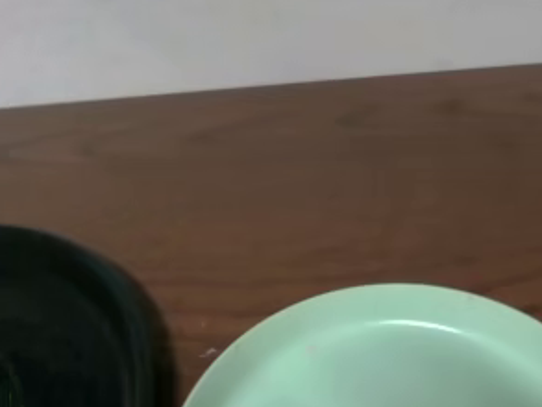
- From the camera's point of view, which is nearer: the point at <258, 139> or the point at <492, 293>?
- The point at <492, 293>, by the look of it.
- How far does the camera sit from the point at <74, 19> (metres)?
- Around 0.580m.
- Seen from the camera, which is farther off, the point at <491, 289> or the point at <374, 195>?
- That's the point at <374, 195>.
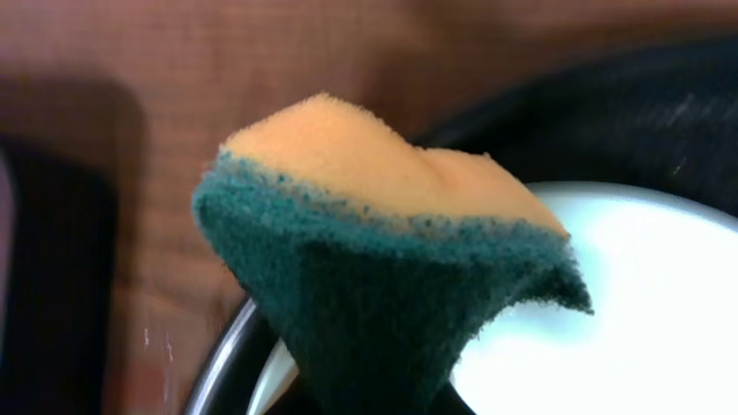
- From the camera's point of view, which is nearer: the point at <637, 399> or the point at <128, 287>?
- The point at <637, 399>, by the look of it.
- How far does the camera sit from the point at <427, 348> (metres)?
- Around 0.062m.
